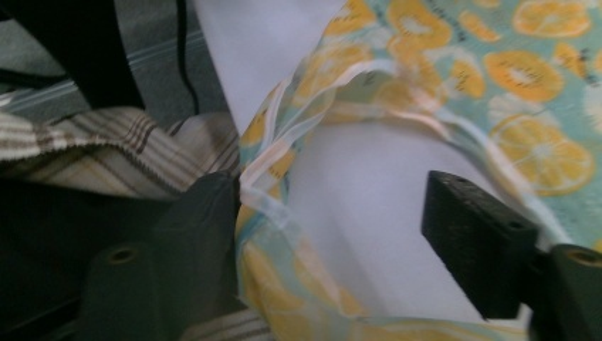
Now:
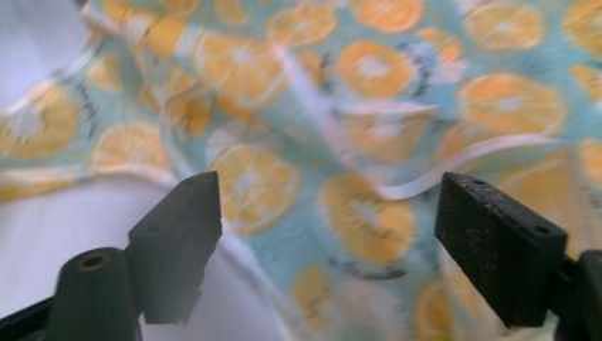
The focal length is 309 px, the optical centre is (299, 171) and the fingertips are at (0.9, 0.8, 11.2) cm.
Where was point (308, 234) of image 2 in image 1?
out of view
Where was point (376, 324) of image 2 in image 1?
out of view
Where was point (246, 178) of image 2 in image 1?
[542, 147]
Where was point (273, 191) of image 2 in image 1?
[571, 163]
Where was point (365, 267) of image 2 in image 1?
out of view
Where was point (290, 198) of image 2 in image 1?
[588, 171]
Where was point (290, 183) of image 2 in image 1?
[586, 160]
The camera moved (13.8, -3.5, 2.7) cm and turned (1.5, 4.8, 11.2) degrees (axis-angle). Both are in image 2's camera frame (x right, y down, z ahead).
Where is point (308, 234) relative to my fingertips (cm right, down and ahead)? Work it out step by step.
In image 1: out of view, so can't triangulate
Depth ≈ 13.7 cm
Right of the camera = (x - centre x) × depth / focal length = (308 - 299) × 13.7 / 309 = 0.4 cm
Down from the camera = (y - centre y) × depth / focal length = (234 - 171) × 13.7 / 309 = 2.8 cm
From the fingertips = (right, down, depth) - fingertips = (0.4, 2.8, 13.7) - (0.9, 0.8, 11.2) = (-0.5, 2.0, 2.5) cm
Between the fingers? no
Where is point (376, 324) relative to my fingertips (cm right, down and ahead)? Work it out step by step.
In image 1: out of view, so can't triangulate
Depth ≈ 12.1 cm
Right of the camera = (x - centre x) × depth / focal length = (376 - 299) × 12.1 / 309 = 3.0 cm
Down from the camera = (y - centre y) × depth / focal length = (324 - 171) × 12.1 / 309 = 6.0 cm
From the fingertips = (right, down, depth) - fingertips = (3.0, 6.0, 12.1) - (0.9, 0.8, 11.2) = (2.1, 5.2, 0.9) cm
Between the fingers? no
